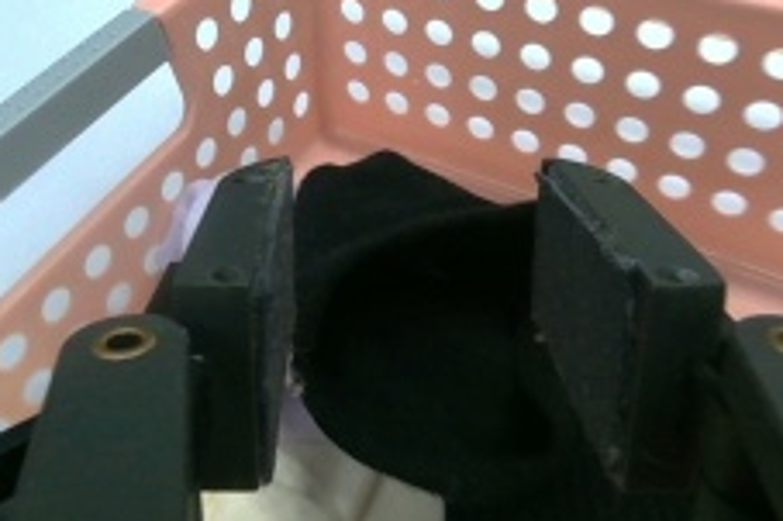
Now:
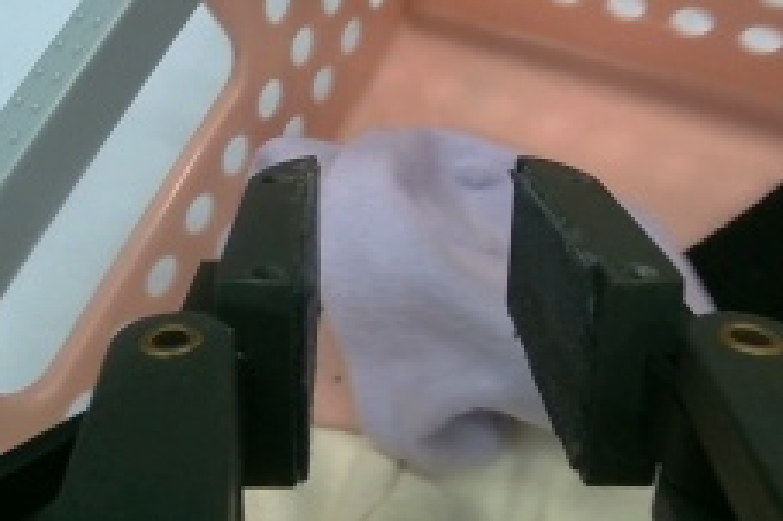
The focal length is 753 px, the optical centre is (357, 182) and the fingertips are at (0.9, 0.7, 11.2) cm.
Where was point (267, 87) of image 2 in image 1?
[205, 142]
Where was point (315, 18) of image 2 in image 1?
[250, 104]
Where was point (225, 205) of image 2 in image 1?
[159, 222]
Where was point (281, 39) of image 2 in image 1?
[222, 110]
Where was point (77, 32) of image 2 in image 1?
[80, 53]
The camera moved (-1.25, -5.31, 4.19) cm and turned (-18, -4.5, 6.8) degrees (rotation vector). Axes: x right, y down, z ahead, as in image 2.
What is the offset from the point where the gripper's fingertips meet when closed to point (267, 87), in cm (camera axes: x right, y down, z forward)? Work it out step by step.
In image 1: (205, 142)
Lens distortion: small
Without the rotation = (205, 142) rotated by (18, 4.5, -6.8) degrees = (240, -89)
Disparity in y = -89 − 87 = -176 px
Pixels from centre = -89 − 182 = -271 px
Depth = (focal length × move down − pixels from centre × move ahead) ÷ disparity = (753 × (-5.31) − (-271) × 4.19) ÷ (-176) = (-3998.43 − (-1135.49)) ÷ (-176) = -2862.94 ÷ (-176) = 16.3 cm
Right of the camera = (x − centre x) × depth ÷ focal length = (267 − 357) × 16.3 ÷ 753 = -1.9 cm
Down from the camera = (y − centre y) × depth ÷ focal length = (87 − 182) × 16.3 ÷ 753 = -2.1 cm
From the fingertips = (right, down, depth) − fingertips = (-1.9, -2.1, 16.3) − (0.9, 0.7, 11.2) = (-2.8, -2.8, 5.1) cm
Between the fingers? no
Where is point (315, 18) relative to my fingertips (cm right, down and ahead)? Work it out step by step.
In image 1: (250, 104)
Lens distortion: small
Without the rotation = (250, 104) rotated by (18, 4.5, -6.8) degrees = (280, -138)
Disparity in y = -138 − 18 = -156 px
Pixels from centre = -138 − 182 = -320 px
Depth = (focal length × move down − pixels from centre × move ahead) ÷ disparity = (753 × (-5.31) − (-320) × 4.19) ÷ (-156) = (-3998.43 − (-1340.8)) ÷ (-156) = -2657.63 ÷ (-156) = 17.0 cm
Right of the camera = (x − centre x) × depth ÷ focal length = (315 − 357) × 17.0 ÷ 753 = -0.9 cm
Down from the camera = (y − centre y) × depth ÷ focal length = (18 − 182) × 17.0 ÷ 753 = -3.7 cm
From the fingertips = (right, down, depth) − fingertips = (-0.9, -3.7, 17.0) − (0.9, 0.7, 11.2) = (-1.8, -4.4, 5.8) cm
Between the fingers? no
